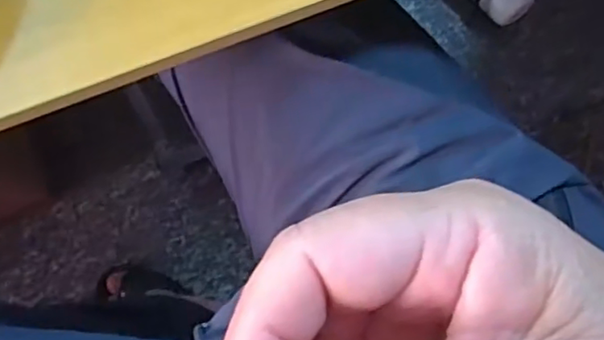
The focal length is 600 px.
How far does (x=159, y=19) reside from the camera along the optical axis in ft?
0.952

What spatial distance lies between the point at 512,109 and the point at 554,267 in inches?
30.38

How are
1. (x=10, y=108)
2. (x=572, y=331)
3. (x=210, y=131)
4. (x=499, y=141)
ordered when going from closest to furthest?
(x=572, y=331) < (x=10, y=108) < (x=499, y=141) < (x=210, y=131)

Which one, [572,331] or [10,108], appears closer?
[572,331]

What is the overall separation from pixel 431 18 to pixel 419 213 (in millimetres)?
826

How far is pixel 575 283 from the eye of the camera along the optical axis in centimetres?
11.6

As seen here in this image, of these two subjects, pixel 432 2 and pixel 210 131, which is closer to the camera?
pixel 210 131

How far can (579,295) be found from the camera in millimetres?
115

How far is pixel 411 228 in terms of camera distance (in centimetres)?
11.7

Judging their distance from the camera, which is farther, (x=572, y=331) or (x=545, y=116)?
(x=545, y=116)

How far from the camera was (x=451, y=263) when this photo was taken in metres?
0.117

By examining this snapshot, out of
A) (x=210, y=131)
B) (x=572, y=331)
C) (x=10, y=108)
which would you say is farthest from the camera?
(x=210, y=131)

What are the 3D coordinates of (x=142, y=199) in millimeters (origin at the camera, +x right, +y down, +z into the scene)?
(-217, 39, 820)

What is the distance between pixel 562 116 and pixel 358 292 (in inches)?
32.11

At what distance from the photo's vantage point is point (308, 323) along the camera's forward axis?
0.119 meters

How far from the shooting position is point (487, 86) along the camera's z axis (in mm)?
859

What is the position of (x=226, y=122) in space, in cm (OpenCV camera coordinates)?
(-4.6, -3.0, 36.8)

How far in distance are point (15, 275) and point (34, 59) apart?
596 mm

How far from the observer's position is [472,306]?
0.117m

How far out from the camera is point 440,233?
117mm

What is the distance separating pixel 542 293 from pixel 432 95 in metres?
0.213

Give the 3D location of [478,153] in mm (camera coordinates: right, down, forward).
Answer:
(90, -9, 308)

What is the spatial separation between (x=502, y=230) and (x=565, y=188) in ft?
0.744
